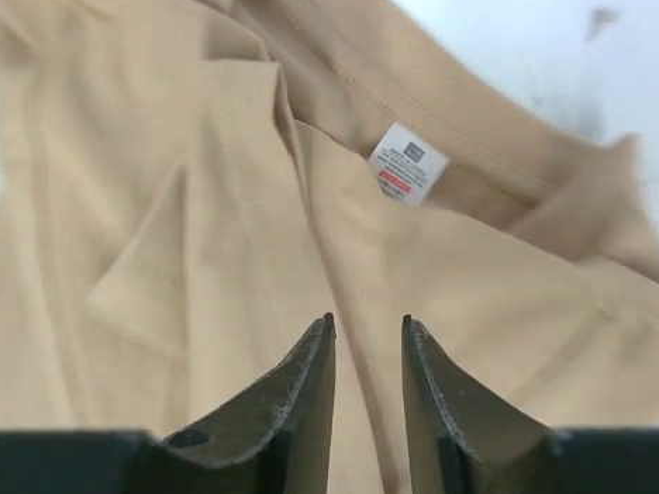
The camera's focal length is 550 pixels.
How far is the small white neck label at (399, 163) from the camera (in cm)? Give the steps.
Actual span ≈ 2.6 cm
Opposite edges: (376, 146), (431, 187)
Apparent span = √((431 - 376)² + (187 - 146)²) = 69 px
Distance from the camera = focal length · actual span / apparent span = 550 · 2.6 / 69 = 20.7 cm
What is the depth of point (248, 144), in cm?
19.7
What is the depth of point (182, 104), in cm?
19.8
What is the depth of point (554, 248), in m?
0.201
